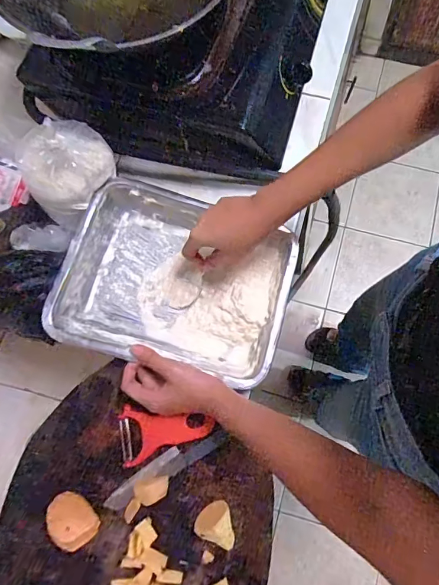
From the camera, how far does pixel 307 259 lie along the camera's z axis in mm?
1345

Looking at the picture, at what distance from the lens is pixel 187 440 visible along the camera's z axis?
1.718 feet

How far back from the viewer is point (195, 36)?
0.52 meters

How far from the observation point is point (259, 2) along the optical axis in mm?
548

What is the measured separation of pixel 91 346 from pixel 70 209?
0.573 feet

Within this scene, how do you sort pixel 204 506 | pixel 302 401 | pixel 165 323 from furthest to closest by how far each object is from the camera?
pixel 302 401, pixel 165 323, pixel 204 506

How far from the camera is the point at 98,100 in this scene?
560 millimetres

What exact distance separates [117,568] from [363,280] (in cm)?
107.7

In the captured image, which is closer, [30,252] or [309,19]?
[30,252]

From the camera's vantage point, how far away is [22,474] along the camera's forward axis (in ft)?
1.77

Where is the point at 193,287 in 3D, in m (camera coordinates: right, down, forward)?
(-0.029, -0.014, 0.556)

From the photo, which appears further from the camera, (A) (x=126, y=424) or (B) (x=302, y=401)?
(B) (x=302, y=401)

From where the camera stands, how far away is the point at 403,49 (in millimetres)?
1395

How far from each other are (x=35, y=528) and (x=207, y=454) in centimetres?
20.3

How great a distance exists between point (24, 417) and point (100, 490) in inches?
17.17

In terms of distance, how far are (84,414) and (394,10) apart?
156.3 cm

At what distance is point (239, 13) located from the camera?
538 millimetres

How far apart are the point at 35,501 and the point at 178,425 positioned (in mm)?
175

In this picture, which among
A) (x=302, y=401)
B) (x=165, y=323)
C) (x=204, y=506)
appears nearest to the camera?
(x=204, y=506)

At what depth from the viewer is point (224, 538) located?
485 mm

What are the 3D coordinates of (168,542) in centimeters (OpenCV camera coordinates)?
(-4.9, 27.1, 51.0)

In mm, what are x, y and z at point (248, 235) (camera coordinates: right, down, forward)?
(35, -67, 443)
